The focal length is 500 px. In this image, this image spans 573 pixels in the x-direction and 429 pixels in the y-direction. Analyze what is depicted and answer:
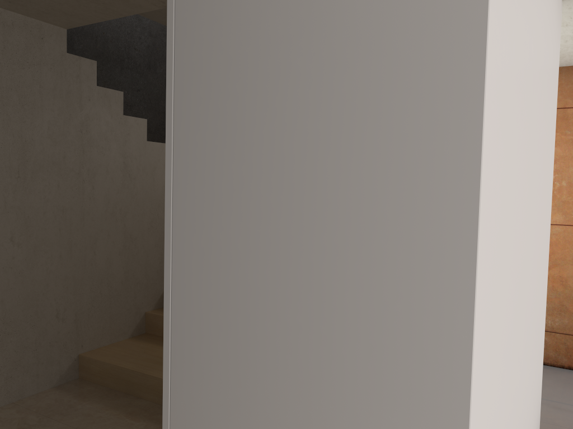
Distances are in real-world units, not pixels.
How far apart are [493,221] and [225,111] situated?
507 millimetres

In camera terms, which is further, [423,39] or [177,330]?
[177,330]

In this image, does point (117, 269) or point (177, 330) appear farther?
point (117, 269)

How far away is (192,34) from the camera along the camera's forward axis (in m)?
0.95

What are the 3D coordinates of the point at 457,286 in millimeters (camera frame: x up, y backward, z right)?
(-105, -718, 247)

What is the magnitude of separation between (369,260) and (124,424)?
2.71 meters

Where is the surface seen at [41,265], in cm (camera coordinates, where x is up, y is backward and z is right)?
(-34, -335, -166)

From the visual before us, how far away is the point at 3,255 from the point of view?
313 cm

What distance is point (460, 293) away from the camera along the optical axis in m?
0.72

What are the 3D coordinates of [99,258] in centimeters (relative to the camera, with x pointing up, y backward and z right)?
(-33, -376, -142)

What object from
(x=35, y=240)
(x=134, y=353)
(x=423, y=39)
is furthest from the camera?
(x=134, y=353)

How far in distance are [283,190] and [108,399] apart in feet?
9.87

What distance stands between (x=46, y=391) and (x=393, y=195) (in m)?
3.43

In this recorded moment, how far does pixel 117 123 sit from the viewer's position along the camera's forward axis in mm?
3851

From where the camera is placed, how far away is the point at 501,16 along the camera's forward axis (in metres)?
0.79

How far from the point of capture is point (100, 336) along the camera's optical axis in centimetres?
381

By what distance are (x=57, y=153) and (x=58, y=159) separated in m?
0.04

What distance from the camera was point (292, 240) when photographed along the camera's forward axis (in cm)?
85

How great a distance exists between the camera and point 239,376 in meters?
0.92

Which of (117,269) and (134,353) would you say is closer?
(134,353)

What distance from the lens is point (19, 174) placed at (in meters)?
3.19

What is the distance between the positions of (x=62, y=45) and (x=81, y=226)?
1.27 m

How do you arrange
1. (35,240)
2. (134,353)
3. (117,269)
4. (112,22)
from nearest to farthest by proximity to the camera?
(35,240)
(134,353)
(117,269)
(112,22)
